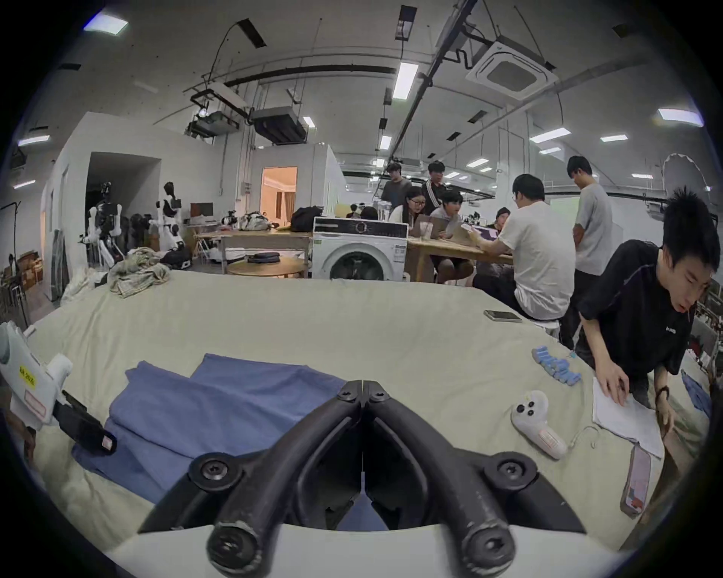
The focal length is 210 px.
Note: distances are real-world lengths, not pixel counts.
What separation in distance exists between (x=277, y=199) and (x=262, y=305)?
663.0 centimetres

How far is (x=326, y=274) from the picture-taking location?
135.3 centimetres

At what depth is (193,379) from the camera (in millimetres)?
268

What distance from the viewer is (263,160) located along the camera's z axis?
17.025 feet

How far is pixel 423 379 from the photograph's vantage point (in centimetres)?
36.0

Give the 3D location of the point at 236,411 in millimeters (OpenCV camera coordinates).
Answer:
(-178, 173, 238)

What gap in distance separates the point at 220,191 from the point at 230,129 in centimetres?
179.2

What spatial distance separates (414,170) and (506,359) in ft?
28.30

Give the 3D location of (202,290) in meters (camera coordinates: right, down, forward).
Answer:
(-0.610, 0.004, 0.678)

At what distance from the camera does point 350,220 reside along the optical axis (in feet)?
4.07

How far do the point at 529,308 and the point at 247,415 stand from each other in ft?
4.14

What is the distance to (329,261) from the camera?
1.32 meters

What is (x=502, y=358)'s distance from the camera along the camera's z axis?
16.64 inches

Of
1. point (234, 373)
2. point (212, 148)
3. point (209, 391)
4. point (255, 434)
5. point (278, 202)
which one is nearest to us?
point (255, 434)

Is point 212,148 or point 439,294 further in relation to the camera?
point 212,148

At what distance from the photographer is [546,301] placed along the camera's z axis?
85.4 centimetres

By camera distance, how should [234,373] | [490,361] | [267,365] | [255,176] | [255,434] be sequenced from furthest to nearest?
[255,176]
[490,361]
[267,365]
[234,373]
[255,434]

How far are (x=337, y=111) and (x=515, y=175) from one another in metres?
6.18

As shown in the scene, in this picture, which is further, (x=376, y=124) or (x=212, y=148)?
(x=376, y=124)

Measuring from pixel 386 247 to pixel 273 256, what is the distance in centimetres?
118.8

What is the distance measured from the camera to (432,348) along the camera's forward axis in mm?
462

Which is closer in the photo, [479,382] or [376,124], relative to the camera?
[479,382]

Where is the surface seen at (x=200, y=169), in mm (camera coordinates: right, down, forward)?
(-4145, -3089, 3888)
